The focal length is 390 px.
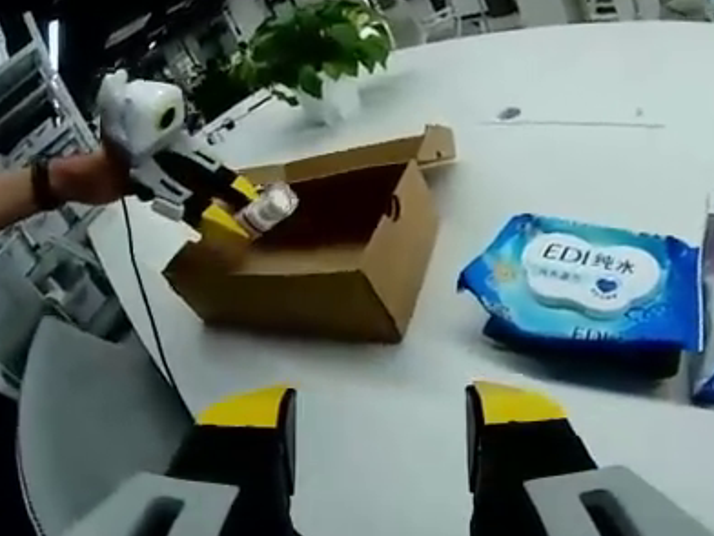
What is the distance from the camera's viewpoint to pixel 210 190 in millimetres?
364

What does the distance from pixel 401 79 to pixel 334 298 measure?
31.44 inches

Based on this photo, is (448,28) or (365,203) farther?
(448,28)

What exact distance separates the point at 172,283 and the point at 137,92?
246 millimetres

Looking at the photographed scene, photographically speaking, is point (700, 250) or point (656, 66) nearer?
point (700, 250)

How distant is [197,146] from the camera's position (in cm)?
35.5

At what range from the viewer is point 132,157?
29.3 centimetres

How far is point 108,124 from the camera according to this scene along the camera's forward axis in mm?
271

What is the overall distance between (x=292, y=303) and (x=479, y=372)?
6.90 inches

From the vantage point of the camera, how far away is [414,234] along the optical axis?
1.151 feet

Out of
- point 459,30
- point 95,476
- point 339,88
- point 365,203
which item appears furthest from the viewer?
point 459,30

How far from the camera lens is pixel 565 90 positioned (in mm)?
517

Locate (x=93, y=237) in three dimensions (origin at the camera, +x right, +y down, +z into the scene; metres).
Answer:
(-1.005, -0.081, 1.214)

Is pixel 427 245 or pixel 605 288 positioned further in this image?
pixel 427 245

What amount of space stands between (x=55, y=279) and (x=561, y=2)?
4.114 meters

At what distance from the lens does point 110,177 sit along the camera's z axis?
12.37 inches

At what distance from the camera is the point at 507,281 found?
0.880 ft

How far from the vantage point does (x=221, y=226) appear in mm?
330

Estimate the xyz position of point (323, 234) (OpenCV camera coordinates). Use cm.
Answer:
(-4.4, -4.4, 50.1)

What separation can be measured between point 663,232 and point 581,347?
161 millimetres

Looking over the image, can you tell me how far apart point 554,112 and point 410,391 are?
0.456 metres

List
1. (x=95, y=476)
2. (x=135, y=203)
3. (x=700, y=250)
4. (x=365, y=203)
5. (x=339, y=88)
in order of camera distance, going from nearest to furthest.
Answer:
(x=700, y=250) → (x=95, y=476) → (x=365, y=203) → (x=339, y=88) → (x=135, y=203)

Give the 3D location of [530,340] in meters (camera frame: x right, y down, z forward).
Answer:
(0.116, 0.051, 0.237)
